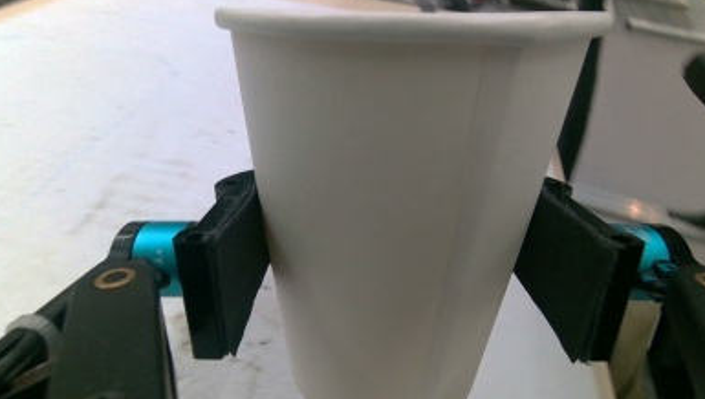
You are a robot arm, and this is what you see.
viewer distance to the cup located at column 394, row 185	62 mm
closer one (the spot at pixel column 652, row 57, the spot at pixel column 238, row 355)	the spot at pixel column 238, row 355
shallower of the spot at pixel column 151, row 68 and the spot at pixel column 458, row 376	the spot at pixel column 458, row 376
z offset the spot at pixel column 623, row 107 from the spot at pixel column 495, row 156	1694 mm
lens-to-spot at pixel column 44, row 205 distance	214 mm
